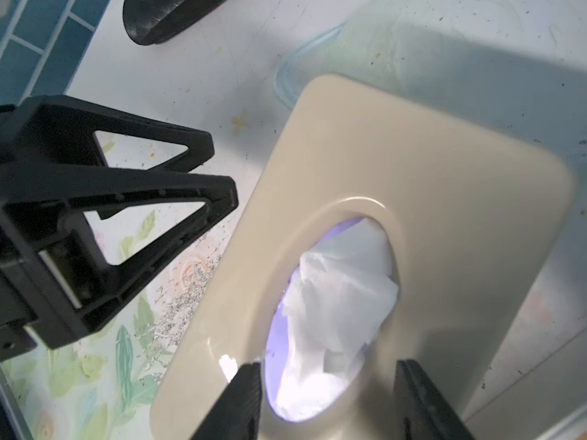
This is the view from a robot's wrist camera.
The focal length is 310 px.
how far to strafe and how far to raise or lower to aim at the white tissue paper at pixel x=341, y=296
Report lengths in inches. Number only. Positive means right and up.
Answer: [0.3, 0.4]
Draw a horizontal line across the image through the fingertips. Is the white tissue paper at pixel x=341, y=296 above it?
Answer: yes
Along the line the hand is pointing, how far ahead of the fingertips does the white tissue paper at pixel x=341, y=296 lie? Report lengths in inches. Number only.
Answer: 0.8
